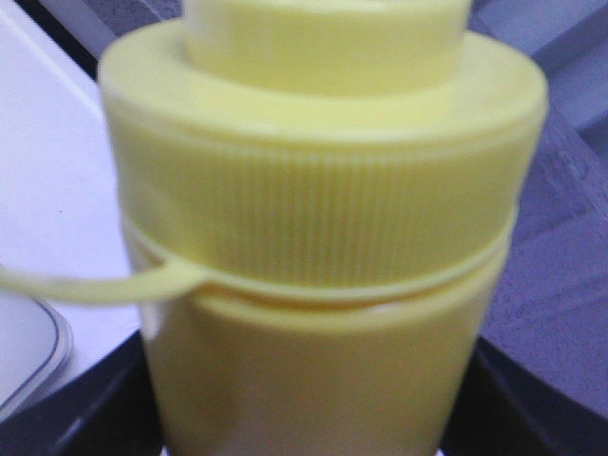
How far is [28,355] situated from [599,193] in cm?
76.7

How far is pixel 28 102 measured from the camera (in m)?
0.330

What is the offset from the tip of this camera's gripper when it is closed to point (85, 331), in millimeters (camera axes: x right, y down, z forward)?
(-131, 36, 165)

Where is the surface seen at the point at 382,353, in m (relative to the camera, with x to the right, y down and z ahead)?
(0.011, 0.018, 0.061)

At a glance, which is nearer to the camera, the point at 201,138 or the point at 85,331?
the point at 201,138

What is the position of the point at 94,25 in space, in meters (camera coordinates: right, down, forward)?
(-0.155, -0.144, 0.354)

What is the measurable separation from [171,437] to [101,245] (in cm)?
27.3

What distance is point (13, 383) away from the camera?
0.716ft

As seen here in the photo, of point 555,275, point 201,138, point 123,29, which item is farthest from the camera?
point 555,275

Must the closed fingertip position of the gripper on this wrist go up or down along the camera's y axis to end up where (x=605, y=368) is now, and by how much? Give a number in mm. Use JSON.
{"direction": "down", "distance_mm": 113}

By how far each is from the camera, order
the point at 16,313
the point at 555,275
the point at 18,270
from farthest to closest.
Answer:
the point at 555,275 > the point at 18,270 > the point at 16,313

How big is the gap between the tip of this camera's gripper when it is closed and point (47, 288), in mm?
189

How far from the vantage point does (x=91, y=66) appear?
0.376 metres

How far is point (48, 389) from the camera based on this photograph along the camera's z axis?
0.237 meters

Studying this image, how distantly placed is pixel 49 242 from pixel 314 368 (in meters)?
0.286

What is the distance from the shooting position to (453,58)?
7.2 cm

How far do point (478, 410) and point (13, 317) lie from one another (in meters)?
0.230

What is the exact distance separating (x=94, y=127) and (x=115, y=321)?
14.9cm

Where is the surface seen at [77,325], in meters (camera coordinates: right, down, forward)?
(-0.132, 0.064, 0.279)

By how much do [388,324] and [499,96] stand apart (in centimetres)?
8.7

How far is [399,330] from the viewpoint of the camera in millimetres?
61

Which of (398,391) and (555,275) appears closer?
(398,391)

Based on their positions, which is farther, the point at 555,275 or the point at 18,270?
the point at 555,275

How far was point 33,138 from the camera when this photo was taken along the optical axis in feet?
1.051

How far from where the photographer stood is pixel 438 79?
2.60 inches

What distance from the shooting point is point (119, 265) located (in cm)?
31.6

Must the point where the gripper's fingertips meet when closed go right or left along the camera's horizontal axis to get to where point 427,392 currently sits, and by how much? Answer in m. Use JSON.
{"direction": "right", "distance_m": 0.017}
